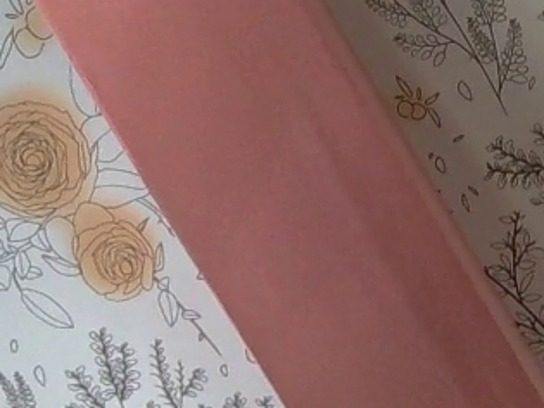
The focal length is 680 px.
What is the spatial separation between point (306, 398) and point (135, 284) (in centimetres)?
15.7

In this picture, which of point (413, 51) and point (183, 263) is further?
point (183, 263)

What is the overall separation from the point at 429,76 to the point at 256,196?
136 mm

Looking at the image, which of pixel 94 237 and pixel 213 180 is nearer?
pixel 213 180

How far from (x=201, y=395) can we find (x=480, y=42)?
0.145 m

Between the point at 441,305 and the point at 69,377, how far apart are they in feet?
0.633

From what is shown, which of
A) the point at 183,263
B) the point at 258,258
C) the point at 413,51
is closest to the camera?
the point at 258,258

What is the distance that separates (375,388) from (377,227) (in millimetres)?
19

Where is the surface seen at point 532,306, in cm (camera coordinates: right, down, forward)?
(8.1, 3.2, 20.2)

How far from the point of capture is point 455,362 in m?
0.076

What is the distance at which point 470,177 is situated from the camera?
0.659 feet

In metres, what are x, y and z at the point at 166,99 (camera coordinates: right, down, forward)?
(-0.012, -0.012, 0.081)

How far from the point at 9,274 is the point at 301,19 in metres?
0.193

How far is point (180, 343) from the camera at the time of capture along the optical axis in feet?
0.757

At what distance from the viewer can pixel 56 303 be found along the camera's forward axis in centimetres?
23.9

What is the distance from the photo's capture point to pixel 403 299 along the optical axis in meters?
0.076

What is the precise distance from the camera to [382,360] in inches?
3.07

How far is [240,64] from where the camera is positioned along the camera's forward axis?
0.254 feet

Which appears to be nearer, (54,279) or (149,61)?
(149,61)

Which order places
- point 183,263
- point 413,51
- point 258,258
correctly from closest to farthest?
point 258,258 → point 413,51 → point 183,263

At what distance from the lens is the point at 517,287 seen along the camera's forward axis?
0.203 metres

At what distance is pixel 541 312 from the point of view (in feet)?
0.662

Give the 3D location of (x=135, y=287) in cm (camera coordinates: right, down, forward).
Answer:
(-4.4, 2.7, 23.1)
